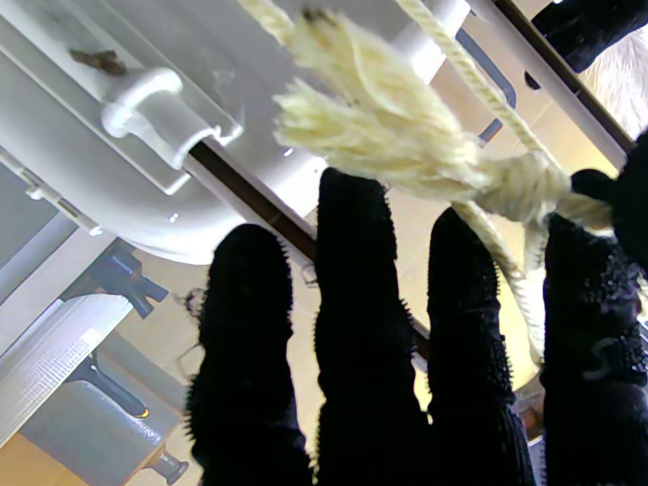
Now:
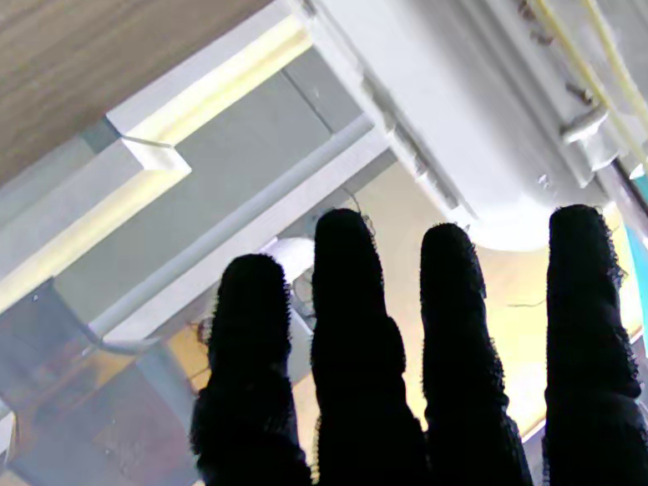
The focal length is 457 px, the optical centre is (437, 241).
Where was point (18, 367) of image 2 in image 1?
out of view
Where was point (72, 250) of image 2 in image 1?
out of view
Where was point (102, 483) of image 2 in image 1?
out of view
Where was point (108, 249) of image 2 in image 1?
out of view
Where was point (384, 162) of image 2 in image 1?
hidden
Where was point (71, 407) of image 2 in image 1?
out of view
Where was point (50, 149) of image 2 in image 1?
out of view
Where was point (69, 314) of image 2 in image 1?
out of view
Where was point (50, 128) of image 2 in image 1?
out of view
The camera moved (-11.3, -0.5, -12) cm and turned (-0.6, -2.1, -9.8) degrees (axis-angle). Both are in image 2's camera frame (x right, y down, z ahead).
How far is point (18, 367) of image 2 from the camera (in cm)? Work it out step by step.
Same point in image 1: out of view, so can't triangulate
Depth by eye: about 44.5 cm
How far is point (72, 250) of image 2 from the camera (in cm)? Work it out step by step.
Same point in image 1: out of view, so can't triangulate
Depth by eye: about 45.8 cm
